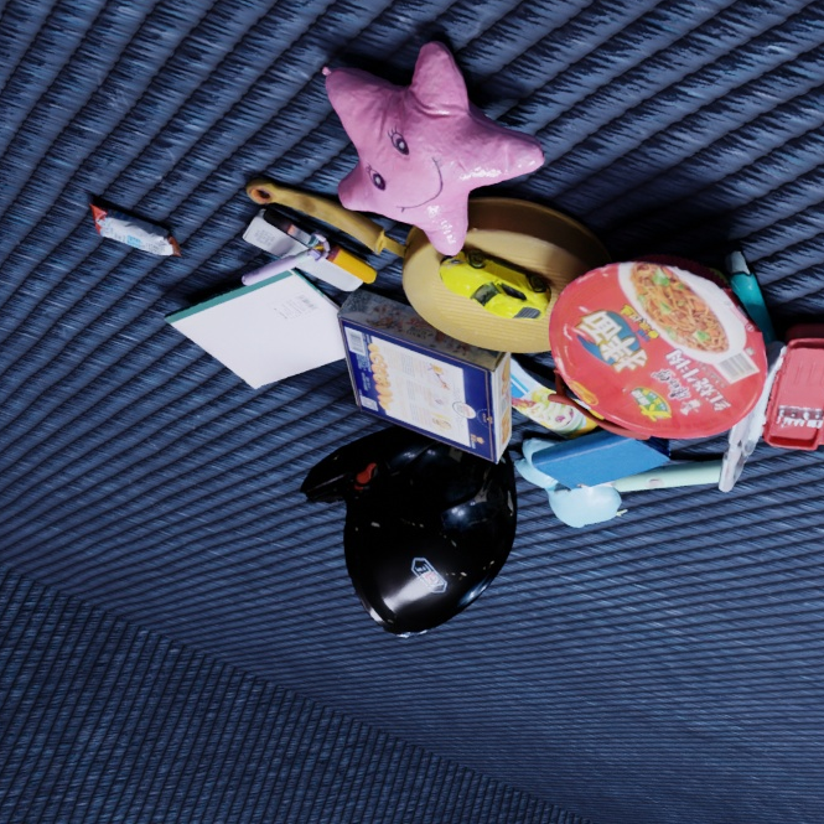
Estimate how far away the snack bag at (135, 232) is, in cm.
119.1
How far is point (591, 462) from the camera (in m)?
1.276
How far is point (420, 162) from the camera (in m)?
0.881
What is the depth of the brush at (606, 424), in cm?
113.6
